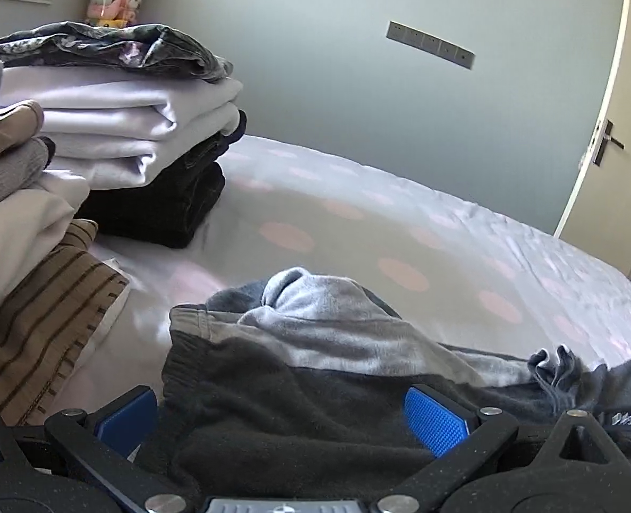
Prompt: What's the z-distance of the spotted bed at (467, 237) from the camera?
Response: around 0.76 m

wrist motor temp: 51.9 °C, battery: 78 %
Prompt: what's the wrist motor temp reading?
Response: 51.9 °C

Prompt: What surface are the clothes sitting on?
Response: a bed with a spotted cover

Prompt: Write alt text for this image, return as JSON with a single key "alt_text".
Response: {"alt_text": "Gripper view of a dark grey garment on a bed, with stacks of folded clothes to the left"}

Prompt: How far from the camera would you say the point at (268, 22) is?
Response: around 1.61 m

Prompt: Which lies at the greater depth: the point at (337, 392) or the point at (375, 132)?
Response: the point at (375, 132)

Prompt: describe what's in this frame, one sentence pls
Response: A gripper with blue pads is at a dark and light grey garment lying on a polka-dot bed, with piles of folded clothes on the left and a door at the right.

